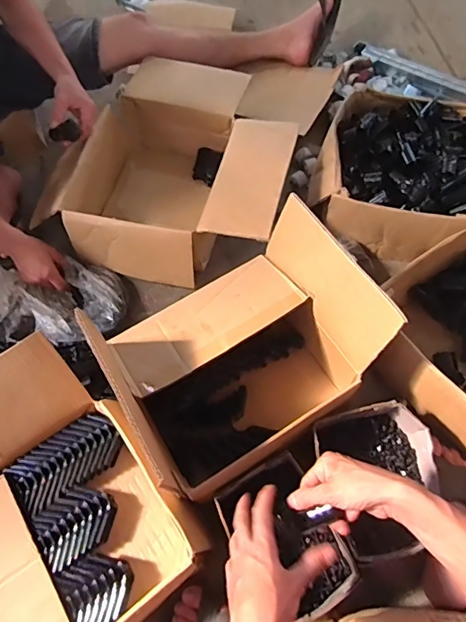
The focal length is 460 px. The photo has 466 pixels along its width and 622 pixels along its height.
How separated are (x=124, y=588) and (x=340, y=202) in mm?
715

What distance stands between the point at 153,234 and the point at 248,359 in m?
0.29

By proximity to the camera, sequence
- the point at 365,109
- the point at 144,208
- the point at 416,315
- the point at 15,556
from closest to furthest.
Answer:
the point at 15,556, the point at 416,315, the point at 365,109, the point at 144,208

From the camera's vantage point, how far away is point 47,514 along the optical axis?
0.66m

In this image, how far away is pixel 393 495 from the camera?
0.50 m

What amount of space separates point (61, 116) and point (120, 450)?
0.65 metres

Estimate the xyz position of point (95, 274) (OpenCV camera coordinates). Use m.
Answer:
(-0.279, -0.074, 0.939)

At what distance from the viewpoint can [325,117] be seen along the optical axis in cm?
111.0

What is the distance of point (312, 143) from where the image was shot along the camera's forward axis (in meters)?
1.07

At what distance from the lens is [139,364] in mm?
698

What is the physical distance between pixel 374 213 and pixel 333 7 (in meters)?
0.62

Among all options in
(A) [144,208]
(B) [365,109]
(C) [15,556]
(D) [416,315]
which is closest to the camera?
(C) [15,556]

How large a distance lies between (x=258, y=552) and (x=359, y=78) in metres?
1.06

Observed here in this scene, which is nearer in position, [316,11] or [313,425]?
[313,425]

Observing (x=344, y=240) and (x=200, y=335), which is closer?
(x=200, y=335)

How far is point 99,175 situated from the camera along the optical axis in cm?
97.2

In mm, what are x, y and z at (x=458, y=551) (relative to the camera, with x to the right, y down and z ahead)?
(226, 241, 462)

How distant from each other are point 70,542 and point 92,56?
0.96m

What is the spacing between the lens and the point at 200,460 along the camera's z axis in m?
0.76

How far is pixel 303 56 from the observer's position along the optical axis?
112.5cm

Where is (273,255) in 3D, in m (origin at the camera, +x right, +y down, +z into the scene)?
(0.068, -0.094, 0.779)

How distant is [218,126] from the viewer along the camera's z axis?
1.00 m
